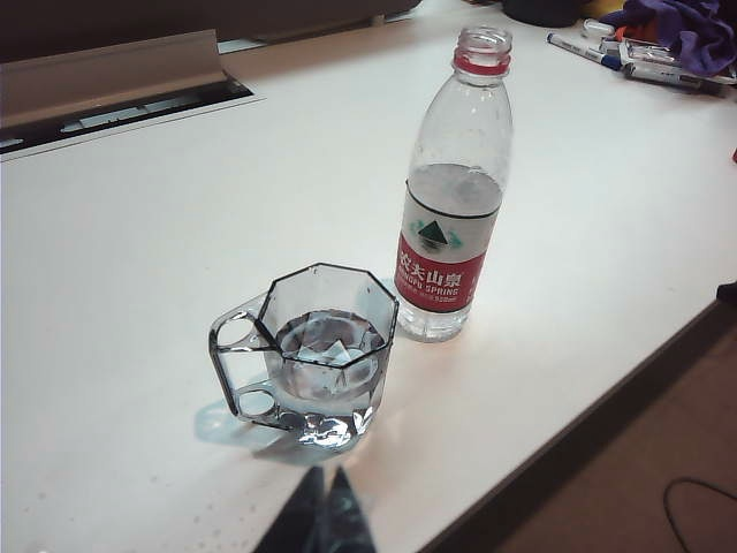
<question>Estimate the distance from the camera to the bottle at [451, 190]. Answer in a sentence.</question>
<answer>The bottle at [451, 190] lies at roughly 323 millimetres from the camera.</answer>
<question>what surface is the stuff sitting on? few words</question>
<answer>white tabletop</answer>
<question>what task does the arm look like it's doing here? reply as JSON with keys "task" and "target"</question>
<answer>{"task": "probably reaching to grasp or move a cup", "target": "clear cup with a handle"}</answer>
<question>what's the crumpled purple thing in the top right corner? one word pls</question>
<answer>cloth</answer>
